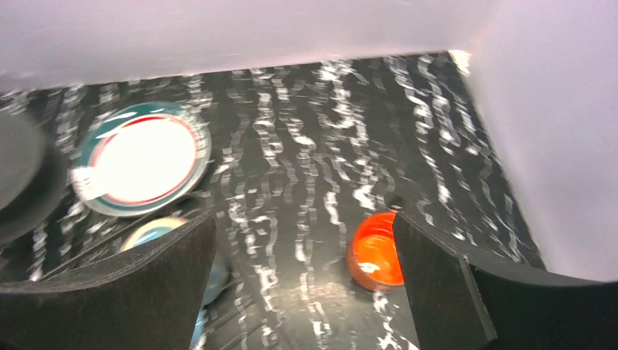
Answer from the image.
Operator: depth of the green-and-red rimmed plate
Give it in inches.
Robot: 19.8
Operator: I want to know how far the green-and-red rimmed plate at x=144, y=156 is from the orange cup at x=374, y=266. Give it in inches.
Robot: 15.3
Operator: Give your best guess for how wide the green-and-red rimmed plate is. Give it in inches.
Robot: 8.3
Operator: Where along the depth axis is the orange cup, counting from the camera, in inches?
Robot: 15.4
